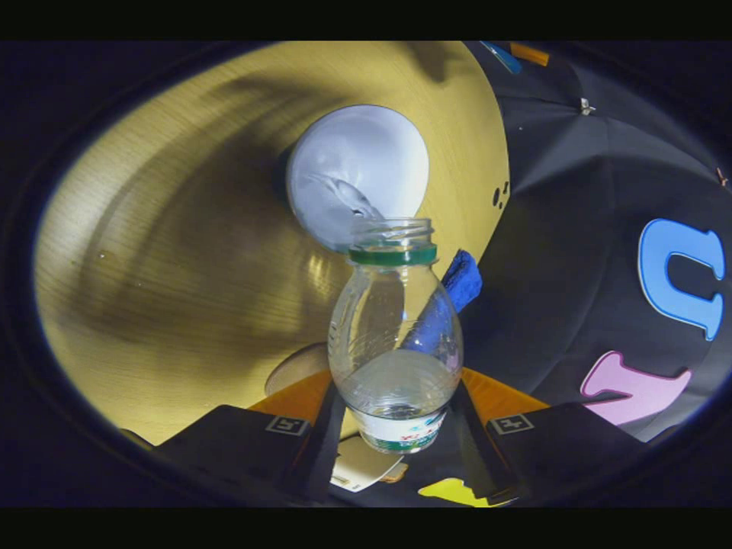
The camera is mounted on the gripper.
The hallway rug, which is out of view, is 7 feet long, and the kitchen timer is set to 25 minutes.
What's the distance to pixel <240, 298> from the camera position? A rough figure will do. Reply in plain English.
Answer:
The range from the camera to pixel <240, 298> is 5 inches.
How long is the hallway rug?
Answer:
The hallway rug is 7 feet long.
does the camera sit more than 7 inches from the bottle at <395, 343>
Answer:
No
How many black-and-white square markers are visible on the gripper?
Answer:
two
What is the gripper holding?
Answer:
a clear plastic bottle
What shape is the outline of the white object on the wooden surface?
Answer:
The white object has a round outline.
